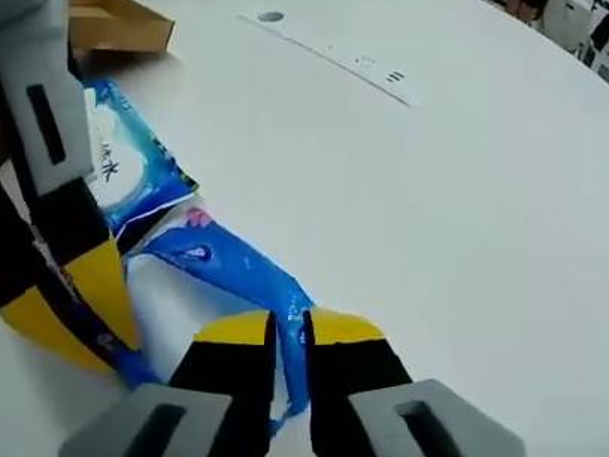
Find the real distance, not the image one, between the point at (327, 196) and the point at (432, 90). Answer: 0.197 m
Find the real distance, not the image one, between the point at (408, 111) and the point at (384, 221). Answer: 0.135 m
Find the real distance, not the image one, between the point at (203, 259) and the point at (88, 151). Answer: 0.078 m
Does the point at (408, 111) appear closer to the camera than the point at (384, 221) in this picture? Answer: no
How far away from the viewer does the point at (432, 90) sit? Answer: 0.308 m
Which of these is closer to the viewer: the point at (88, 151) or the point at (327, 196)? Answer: the point at (88, 151)
